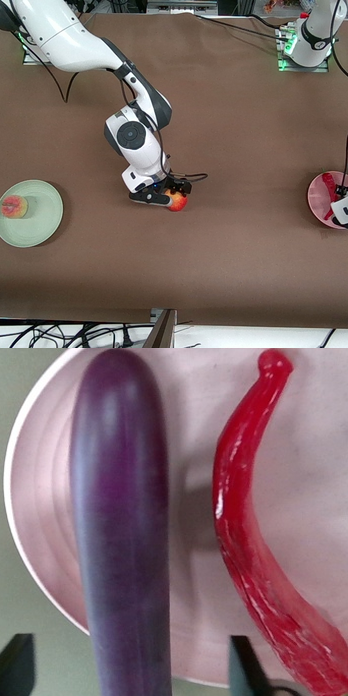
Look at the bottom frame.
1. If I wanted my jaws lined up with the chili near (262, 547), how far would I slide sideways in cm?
Around 5.6 cm to the right.
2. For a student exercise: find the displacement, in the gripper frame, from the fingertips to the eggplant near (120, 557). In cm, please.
It's 0.2 cm to the left, 4.4 cm up and 2.1 cm back.
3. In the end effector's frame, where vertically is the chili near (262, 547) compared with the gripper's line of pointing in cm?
4.1 cm up in the tool frame.
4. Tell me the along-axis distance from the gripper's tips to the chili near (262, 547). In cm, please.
Roughly 1.2 cm ahead of the tips.
